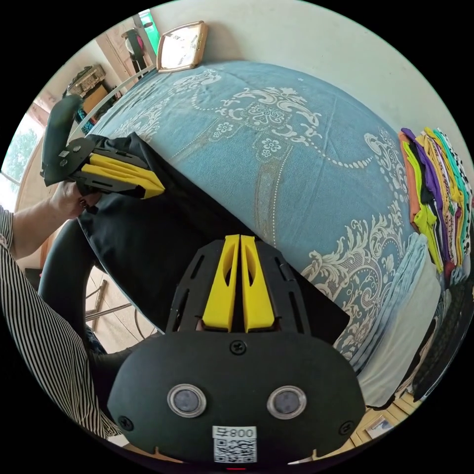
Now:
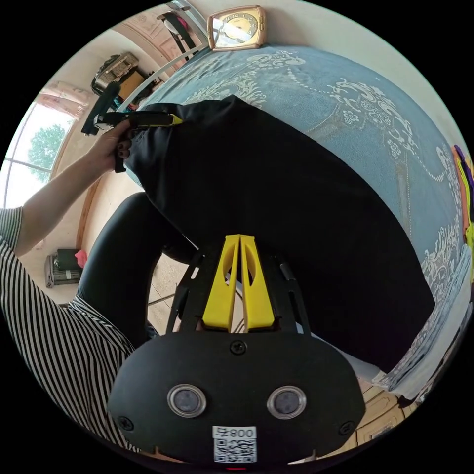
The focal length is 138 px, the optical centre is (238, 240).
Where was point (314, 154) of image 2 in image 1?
[166, 179]
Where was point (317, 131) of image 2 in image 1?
[179, 155]
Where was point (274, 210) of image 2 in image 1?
[130, 231]
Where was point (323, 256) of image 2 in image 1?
[158, 266]
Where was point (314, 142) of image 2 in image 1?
[171, 167]
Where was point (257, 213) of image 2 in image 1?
[122, 234]
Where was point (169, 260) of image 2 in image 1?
hidden
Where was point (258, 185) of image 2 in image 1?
[125, 213]
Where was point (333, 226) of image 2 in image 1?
[166, 240]
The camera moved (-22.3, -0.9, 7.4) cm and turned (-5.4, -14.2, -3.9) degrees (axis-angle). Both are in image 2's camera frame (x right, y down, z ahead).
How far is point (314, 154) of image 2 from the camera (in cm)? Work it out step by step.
In image 1: (166, 179)
Lens distortion: too large to triangulate
Depth ~ 20.5 cm
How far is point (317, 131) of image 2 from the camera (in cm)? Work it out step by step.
In image 1: (179, 155)
Lens distortion: too large to triangulate
Depth ~ 21.0 cm
